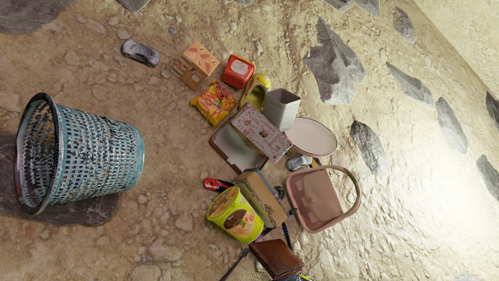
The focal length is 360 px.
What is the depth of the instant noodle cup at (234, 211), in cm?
92.9
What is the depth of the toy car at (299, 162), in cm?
117.0
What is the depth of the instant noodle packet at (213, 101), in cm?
106.7
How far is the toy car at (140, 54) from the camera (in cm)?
99.3
